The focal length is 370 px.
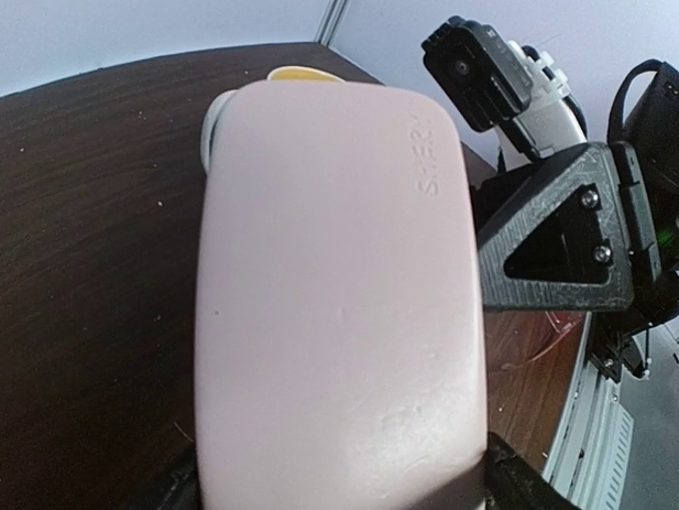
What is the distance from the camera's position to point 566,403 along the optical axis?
32.1cm

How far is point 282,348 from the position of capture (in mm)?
74

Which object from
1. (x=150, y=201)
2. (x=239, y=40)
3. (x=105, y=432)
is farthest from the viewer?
(x=239, y=40)

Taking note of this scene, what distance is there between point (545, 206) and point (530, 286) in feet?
0.089

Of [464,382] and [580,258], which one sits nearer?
[464,382]

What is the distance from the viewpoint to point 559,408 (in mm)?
314

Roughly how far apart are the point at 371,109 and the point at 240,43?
0.655 m

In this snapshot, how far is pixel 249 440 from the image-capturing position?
0.224 ft

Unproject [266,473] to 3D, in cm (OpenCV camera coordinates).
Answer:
(-1.5, 4.5, 6.7)

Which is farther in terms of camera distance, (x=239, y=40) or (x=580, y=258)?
(x=239, y=40)

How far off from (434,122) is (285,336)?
6.8 centimetres

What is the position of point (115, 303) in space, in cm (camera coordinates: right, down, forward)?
(-16.1, 3.4, 23.1)

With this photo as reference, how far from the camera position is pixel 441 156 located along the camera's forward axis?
0.302ft

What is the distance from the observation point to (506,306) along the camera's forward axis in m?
0.104

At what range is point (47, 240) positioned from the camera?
0.235 m

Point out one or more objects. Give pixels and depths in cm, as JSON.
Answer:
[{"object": "case", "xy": [338, 275], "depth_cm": 7.9}]

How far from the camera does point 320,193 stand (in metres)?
0.085

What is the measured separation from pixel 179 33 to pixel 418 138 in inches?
23.19
